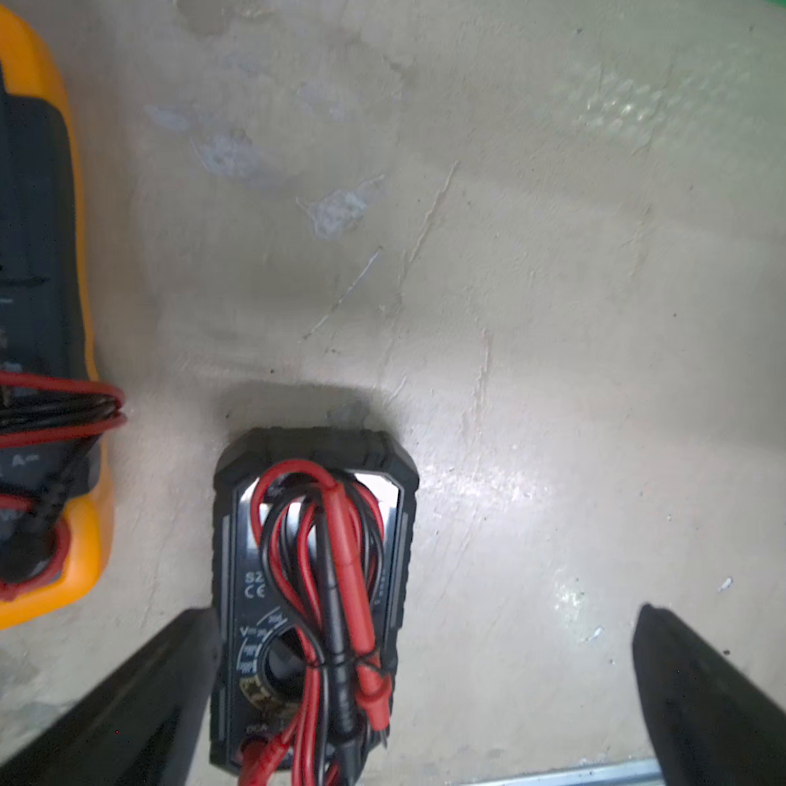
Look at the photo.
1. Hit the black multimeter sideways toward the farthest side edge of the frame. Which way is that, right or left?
right
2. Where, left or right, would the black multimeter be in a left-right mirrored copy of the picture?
right
